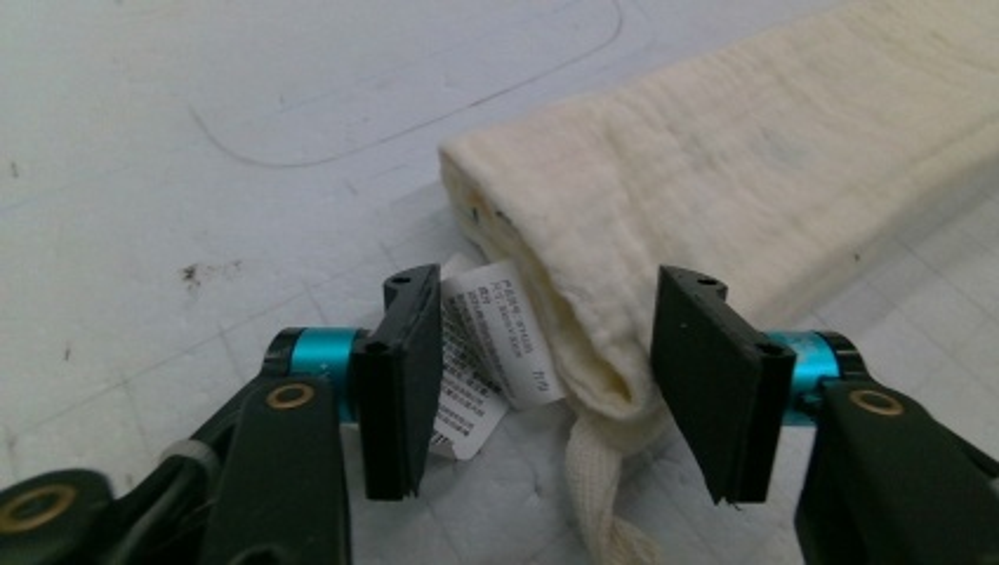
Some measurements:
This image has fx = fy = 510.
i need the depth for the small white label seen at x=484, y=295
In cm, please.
10.3 centimeters

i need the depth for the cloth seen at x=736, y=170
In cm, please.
12.2 centimeters

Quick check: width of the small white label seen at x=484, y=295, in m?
0.013 meters

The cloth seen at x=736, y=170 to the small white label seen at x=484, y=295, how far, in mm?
70 millimeters

